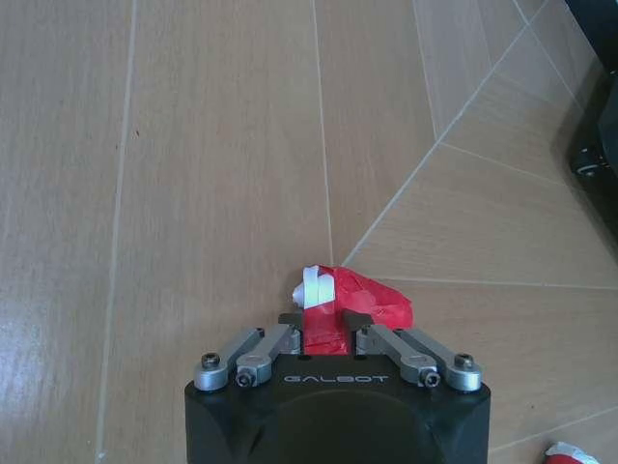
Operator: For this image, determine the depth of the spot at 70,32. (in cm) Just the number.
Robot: 20.7
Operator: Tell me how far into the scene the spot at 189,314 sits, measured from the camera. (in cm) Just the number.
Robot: 20.6
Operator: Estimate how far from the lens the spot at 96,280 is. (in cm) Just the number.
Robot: 18.8
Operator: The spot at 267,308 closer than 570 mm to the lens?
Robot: yes
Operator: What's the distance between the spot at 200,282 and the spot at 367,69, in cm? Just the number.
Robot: 23.8
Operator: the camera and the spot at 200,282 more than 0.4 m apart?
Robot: no
